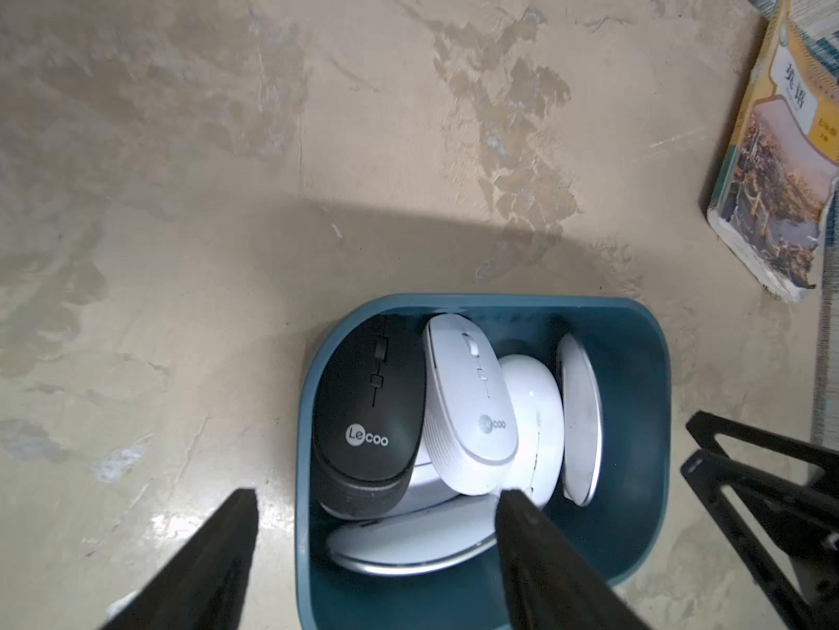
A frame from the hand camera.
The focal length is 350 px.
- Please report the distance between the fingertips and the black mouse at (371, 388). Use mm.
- 79 mm
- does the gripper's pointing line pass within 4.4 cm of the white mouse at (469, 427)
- No
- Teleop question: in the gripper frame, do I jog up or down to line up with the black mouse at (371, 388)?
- Down
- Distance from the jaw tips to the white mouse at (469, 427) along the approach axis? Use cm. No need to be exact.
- 8 cm
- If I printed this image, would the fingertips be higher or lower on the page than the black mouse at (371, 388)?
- Lower
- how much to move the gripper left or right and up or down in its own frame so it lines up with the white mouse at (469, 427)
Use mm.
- 46 mm right / 48 mm down
